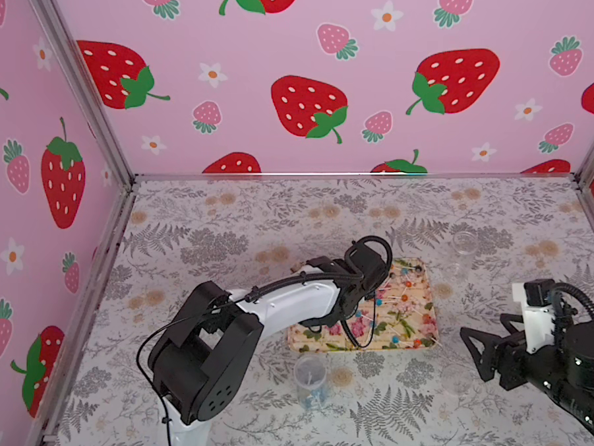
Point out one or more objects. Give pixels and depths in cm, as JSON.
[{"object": "clear jar blue candies", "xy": [312, 386], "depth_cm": 79.1}]
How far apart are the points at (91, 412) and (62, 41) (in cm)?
70.8
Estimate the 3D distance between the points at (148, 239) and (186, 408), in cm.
67.7
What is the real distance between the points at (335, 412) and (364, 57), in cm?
71.4
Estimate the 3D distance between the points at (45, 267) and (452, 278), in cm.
86.0
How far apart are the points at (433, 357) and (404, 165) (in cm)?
53.0
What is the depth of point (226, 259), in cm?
108.2
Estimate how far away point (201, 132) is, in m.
1.17
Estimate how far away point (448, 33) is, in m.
0.98
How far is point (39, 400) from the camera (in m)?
0.91
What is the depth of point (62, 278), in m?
1.00
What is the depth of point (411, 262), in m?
1.07
